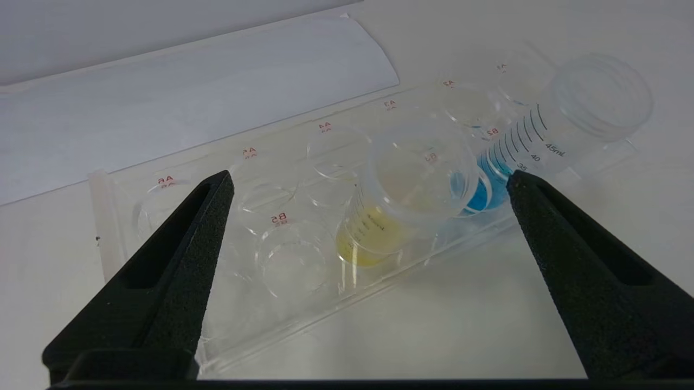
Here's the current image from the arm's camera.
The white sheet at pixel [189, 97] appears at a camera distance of 0.265 metres.
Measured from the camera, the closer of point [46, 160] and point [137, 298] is point [137, 298].
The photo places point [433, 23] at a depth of 0.341 metres.
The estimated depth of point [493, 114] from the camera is 0.281 metres.
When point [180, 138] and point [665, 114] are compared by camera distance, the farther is point [665, 114].
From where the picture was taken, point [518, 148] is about 0.141 metres away.
